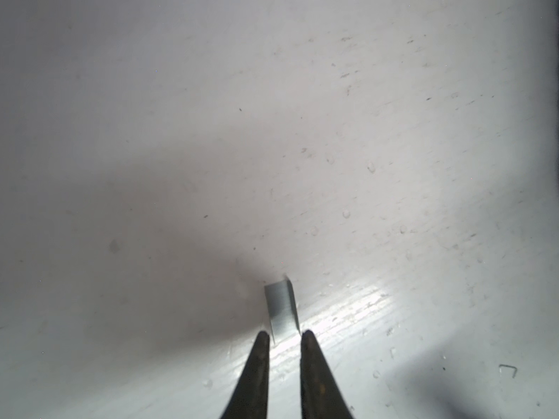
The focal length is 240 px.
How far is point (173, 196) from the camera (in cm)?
10.1
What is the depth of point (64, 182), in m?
0.095
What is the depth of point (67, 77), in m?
0.093
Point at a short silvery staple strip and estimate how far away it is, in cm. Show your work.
Pixel: (281, 309)
Edge pixels: (277, 281), (287, 339)
Apparent size = √((287 - 277)² + (339 - 281)²) = 59 px
True size ≈ 2.7 cm
Distance from the camera = focal length · true size / apparent size = 240 · 2.7 / 59 = 11.0 cm
